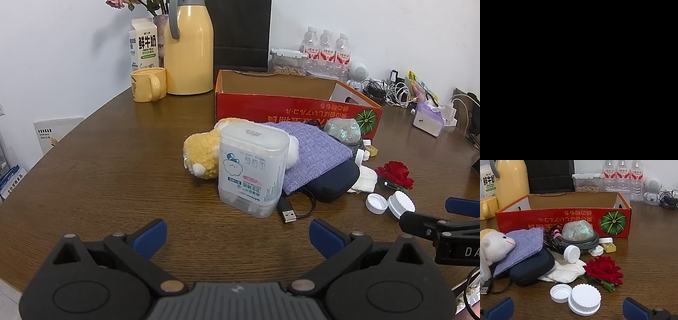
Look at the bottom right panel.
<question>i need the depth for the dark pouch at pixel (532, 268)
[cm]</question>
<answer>~23.4 cm</answer>
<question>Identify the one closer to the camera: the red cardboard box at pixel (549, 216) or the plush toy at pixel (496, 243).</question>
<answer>the plush toy</answer>
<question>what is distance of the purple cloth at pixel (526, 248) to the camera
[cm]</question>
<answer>~26.1 cm</answer>
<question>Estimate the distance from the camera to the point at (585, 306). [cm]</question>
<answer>~18.2 cm</answer>
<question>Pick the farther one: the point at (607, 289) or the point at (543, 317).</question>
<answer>the point at (607, 289)</answer>
